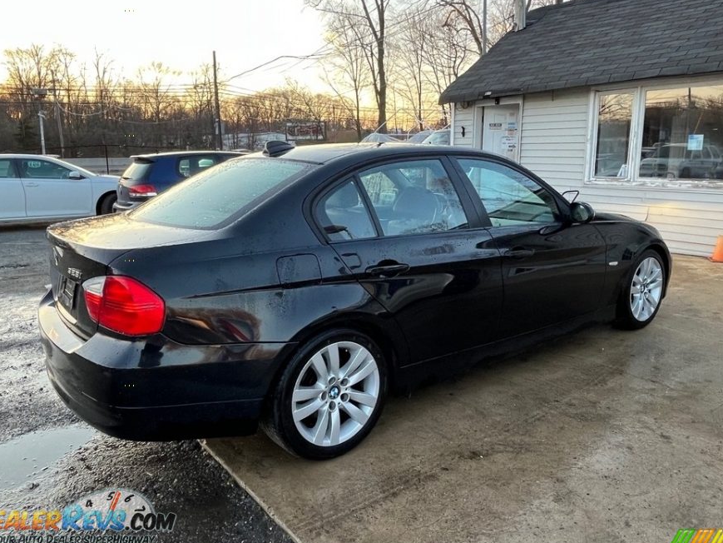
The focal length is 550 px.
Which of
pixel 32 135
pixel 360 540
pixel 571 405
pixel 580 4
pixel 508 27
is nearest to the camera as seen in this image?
pixel 360 540

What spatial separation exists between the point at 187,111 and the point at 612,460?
2016 inches

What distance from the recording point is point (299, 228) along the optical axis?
268 centimetres

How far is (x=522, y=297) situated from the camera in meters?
3.58

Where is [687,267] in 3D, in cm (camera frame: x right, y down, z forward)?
(432, -5, 737)

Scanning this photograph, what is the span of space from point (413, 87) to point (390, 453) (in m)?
37.7

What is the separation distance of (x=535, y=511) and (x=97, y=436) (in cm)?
233

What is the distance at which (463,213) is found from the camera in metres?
3.37

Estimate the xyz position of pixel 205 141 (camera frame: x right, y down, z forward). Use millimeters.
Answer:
(-13798, -11480, 48651)

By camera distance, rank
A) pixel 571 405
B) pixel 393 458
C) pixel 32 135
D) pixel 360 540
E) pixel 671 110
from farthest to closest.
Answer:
pixel 32 135 → pixel 671 110 → pixel 571 405 → pixel 393 458 → pixel 360 540

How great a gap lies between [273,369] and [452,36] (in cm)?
2981

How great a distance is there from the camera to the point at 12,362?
4096 millimetres

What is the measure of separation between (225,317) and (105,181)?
32.9 feet

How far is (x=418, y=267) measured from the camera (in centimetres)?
302

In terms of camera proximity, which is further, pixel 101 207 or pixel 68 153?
pixel 68 153

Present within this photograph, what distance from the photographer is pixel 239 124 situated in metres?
47.4

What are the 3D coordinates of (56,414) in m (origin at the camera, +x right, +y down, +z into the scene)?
(-1.83, 0.86, 3.32)

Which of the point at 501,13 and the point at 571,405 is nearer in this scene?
the point at 571,405

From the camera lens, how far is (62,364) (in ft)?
8.35

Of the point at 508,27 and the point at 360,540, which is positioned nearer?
the point at 360,540

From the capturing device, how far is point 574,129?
927 cm

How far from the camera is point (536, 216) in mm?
3830

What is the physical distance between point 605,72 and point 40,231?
10.5 m
